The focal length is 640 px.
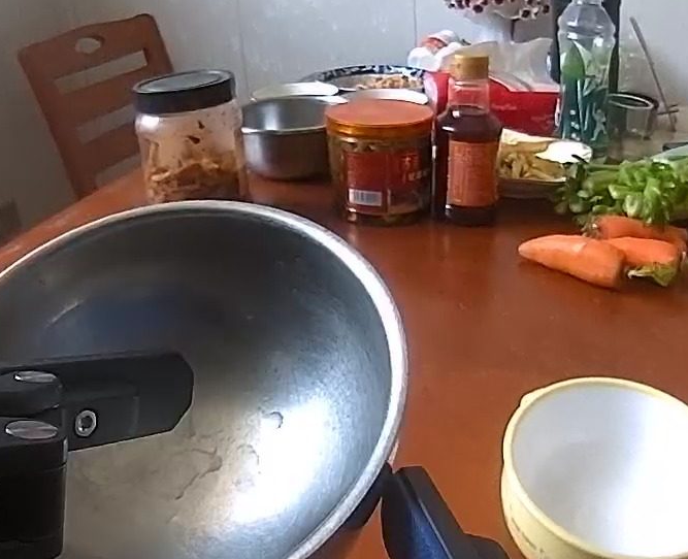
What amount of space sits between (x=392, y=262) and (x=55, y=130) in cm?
91.3

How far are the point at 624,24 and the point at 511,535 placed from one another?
952mm

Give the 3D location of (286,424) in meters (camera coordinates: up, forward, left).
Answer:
(-0.036, 0.155, 0.014)

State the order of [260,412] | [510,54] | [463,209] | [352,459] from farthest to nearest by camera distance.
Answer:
[510,54], [463,209], [260,412], [352,459]

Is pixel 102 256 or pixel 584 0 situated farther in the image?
pixel 584 0

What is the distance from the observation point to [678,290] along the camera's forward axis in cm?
47.3

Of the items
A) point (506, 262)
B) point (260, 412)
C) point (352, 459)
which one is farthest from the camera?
point (506, 262)

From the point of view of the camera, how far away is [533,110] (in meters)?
0.76

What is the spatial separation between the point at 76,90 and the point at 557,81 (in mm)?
932

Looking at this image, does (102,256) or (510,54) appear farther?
(510,54)

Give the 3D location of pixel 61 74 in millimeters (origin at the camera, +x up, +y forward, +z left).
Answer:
(426, 1154, 557)

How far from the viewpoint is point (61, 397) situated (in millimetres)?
97

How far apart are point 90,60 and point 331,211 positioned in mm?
909

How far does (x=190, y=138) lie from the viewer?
1.709ft

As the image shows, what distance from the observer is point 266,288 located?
16.8 centimetres

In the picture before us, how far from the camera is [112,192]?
680 millimetres

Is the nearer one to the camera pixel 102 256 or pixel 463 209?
pixel 102 256

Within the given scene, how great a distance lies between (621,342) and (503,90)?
440 millimetres

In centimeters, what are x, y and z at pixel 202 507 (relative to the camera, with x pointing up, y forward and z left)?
(-5.5, 14.4, 3.3)

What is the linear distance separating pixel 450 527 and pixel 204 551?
0.07 metres

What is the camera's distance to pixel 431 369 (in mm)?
390

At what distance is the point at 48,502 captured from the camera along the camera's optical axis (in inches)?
2.83

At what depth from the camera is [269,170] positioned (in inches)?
26.66
